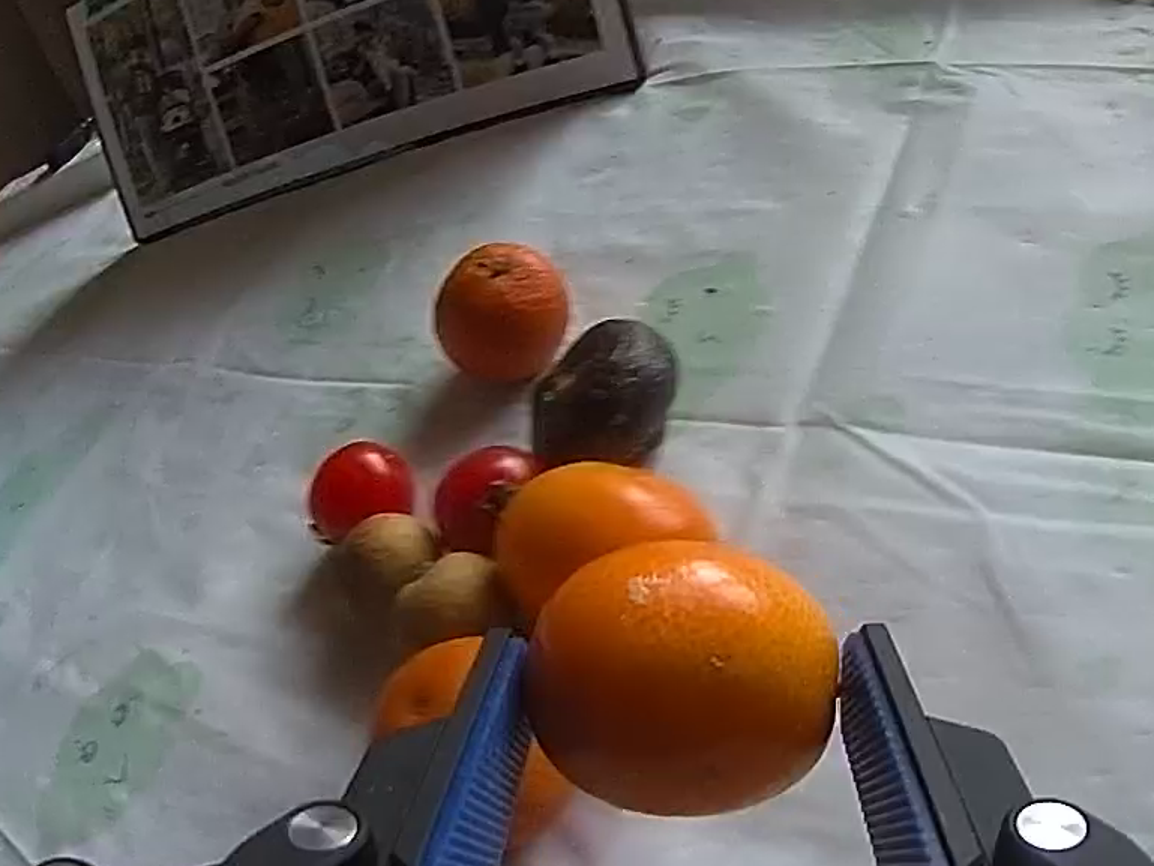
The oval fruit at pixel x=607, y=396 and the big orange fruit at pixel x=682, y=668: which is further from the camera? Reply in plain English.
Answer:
Measured from the camera, the farther of the oval fruit at pixel x=607, y=396 and the big orange fruit at pixel x=682, y=668 is the oval fruit.
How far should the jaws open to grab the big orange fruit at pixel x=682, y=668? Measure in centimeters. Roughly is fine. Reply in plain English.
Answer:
Measured across, the big orange fruit at pixel x=682, y=668 comes to 4 cm.
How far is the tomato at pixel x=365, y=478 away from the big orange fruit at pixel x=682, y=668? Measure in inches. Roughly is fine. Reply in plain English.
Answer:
The big orange fruit at pixel x=682, y=668 lies at a distance from the tomato at pixel x=365, y=478 of about 5 in.
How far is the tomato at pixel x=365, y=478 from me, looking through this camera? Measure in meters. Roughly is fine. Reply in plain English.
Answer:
The tomato at pixel x=365, y=478 appears at a camera distance of 0.21 m.
